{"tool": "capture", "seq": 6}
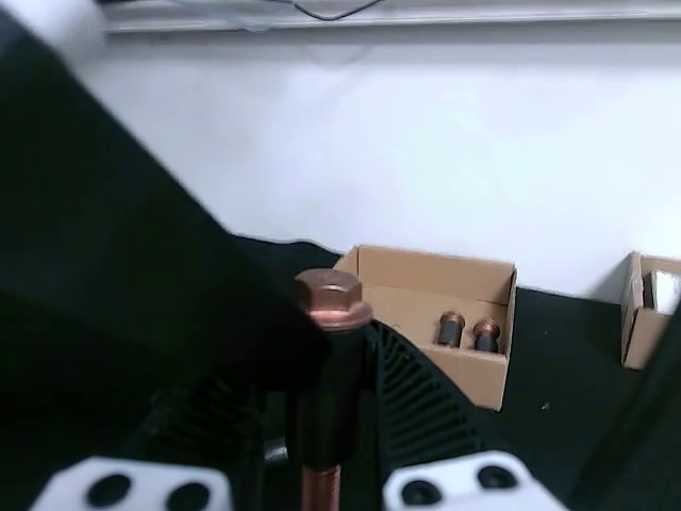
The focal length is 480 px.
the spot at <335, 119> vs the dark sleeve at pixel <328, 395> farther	The spot at <335, 119>.
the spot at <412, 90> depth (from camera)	453 mm.
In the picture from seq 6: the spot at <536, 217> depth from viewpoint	443 mm.
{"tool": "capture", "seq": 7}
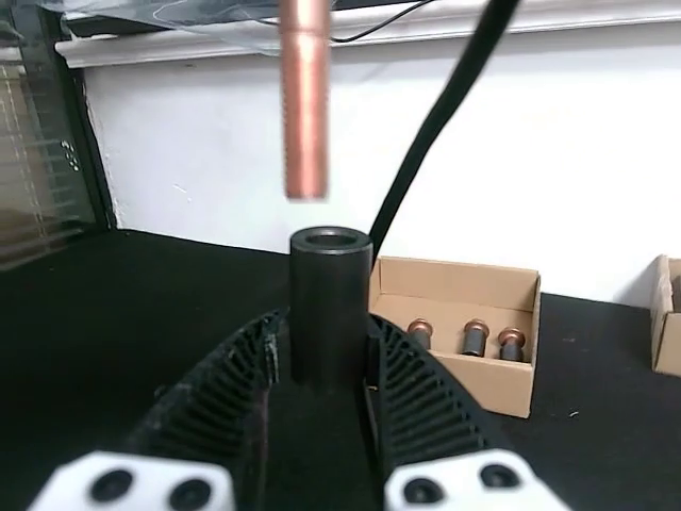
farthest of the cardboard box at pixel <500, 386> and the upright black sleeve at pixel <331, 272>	The cardboard box.
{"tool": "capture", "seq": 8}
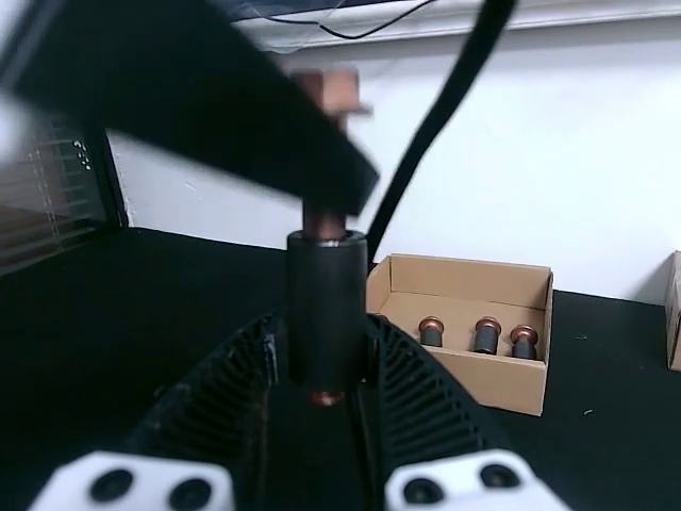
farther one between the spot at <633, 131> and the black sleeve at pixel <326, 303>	The spot at <633, 131>.
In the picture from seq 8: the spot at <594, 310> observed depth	446 mm.
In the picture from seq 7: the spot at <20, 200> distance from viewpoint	719 mm.
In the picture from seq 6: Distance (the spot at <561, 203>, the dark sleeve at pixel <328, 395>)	382 mm.
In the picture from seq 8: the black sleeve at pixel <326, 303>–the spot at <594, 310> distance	406 mm.
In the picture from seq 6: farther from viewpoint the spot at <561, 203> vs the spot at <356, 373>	The spot at <561, 203>.
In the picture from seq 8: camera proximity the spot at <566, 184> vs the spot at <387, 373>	The spot at <387, 373>.
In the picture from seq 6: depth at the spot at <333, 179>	514 mm.
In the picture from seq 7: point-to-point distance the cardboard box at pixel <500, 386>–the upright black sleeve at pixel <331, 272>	259 mm.
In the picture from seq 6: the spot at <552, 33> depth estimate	397 mm.
